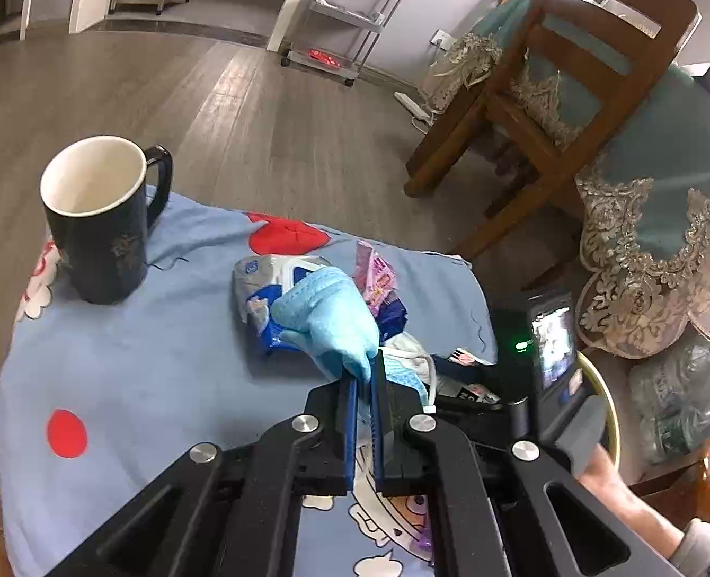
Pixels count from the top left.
[request] how far between the black mug at pixel [98, 222] and the cloth-covered table at pixel [156, 349]
[centimetres]
[reply] Around 11.3 centimeters, point to point.
[request] What's the range from the camera to the spot at [261, 166], in centimetres?
[reply] About 73.5 centimeters from the camera.
[request] So which is further, the spot at [271, 28] or the cloth-covered table at pixel [156, 349]?
[reply] My answer is the spot at [271, 28].
[request] What's the distance between the spot at [98, 177] and the light blue face mask at pixel [328, 318], in centimetres?
[reply] About 21.3 centimeters, straight-line.
[request] How far into the scene is the spot at [98, 177], counting from the camera, in centimetres?
[reply] I'd say 17.5 centimeters.
[request] For the log: distance between the spot at [271, 28] and the spot at [261, 166], in centimetres?
[reply] roughly 140.1 centimeters
[request] Can you tell if the light blue face mask at pixel [328, 318] is more than 5 centimeters away from the camera? Yes or no?
[reply] Yes.
